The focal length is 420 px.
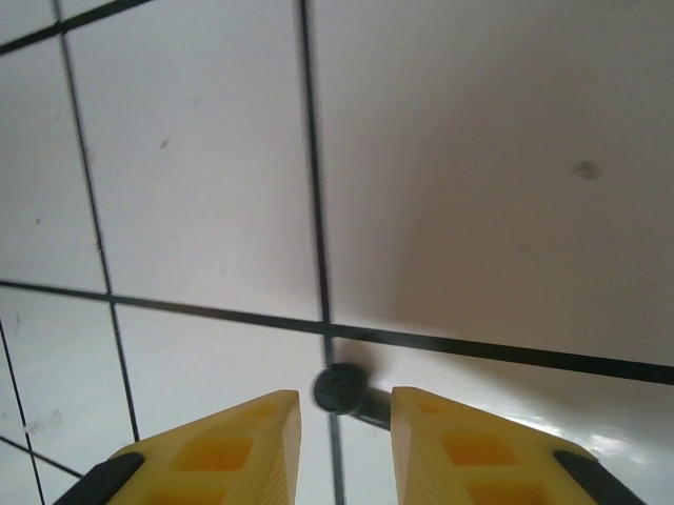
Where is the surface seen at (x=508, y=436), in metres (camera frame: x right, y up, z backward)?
(0.028, -0.029, -0.068)

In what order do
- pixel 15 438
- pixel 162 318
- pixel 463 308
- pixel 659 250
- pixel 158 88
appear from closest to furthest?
pixel 659 250 → pixel 463 308 → pixel 158 88 → pixel 162 318 → pixel 15 438

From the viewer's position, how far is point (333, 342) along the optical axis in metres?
0.119

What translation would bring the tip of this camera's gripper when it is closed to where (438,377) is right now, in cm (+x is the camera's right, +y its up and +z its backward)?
(2.4, 0.4, -1.3)

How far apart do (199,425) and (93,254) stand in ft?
0.400

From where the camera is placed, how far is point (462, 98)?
90mm

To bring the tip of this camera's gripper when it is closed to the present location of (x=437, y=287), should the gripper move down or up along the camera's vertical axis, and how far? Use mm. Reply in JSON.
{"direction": "up", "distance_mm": 27}

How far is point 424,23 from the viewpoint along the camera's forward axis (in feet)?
0.295

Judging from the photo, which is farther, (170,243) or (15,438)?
(15,438)

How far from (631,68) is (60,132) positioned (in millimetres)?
181

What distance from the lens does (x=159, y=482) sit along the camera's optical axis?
0.188 feet

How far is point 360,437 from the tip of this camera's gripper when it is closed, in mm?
35

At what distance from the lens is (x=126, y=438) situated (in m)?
0.183

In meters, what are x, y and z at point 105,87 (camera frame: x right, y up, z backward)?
(-0.079, 0.058, -0.141)

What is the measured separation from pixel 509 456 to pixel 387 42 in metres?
0.087

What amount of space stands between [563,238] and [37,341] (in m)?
0.231

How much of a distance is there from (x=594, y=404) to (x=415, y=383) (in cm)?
4.1

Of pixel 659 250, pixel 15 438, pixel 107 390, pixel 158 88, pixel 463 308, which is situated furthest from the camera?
pixel 15 438

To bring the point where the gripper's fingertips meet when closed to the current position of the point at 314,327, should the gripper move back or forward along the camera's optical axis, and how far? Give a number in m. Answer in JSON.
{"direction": "forward", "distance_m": 0.029}

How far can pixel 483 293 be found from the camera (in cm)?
9.7

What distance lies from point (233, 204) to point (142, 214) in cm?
4.2

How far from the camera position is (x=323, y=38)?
0.101m

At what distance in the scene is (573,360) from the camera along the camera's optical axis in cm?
9.1

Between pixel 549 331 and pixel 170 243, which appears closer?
pixel 549 331

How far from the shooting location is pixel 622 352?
0.086 m

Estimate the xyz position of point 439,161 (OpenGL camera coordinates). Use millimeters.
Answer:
(24, 22, -95)

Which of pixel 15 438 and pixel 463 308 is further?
pixel 15 438
